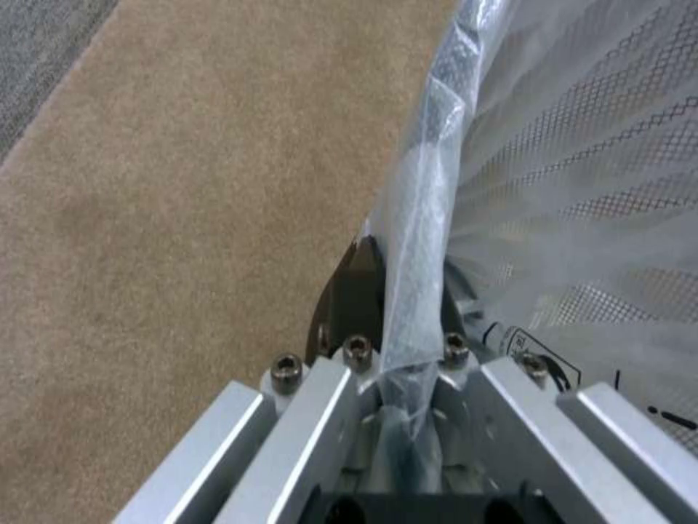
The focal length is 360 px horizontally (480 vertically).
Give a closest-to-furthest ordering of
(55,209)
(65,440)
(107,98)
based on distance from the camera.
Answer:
(65,440), (55,209), (107,98)

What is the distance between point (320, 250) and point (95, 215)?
0.811 feet

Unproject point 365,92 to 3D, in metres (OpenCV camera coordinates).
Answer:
(0.025, -0.196, 0.532)

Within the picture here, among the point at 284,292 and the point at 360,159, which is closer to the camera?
the point at 284,292

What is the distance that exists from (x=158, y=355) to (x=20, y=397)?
114mm

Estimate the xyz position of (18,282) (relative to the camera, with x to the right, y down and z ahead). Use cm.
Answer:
(-32.3, 1.2, 34.1)

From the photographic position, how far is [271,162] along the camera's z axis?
45.4cm

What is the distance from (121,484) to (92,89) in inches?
13.43

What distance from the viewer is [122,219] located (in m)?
0.384

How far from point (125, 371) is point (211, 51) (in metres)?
0.331

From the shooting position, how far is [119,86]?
0.431 metres

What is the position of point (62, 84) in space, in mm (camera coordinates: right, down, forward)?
(-340, -162, 415)

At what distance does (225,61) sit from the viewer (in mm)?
483

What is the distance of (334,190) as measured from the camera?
1.531ft

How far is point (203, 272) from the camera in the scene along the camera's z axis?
0.390 metres

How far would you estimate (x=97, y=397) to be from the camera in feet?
1.080

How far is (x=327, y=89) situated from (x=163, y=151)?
231mm

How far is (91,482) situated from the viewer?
1.014 feet

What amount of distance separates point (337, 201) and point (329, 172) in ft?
0.114

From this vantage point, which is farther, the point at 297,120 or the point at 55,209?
the point at 297,120

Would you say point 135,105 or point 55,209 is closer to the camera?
point 55,209

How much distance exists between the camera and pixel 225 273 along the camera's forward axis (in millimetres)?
396

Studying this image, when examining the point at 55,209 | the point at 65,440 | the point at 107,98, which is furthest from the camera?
the point at 107,98
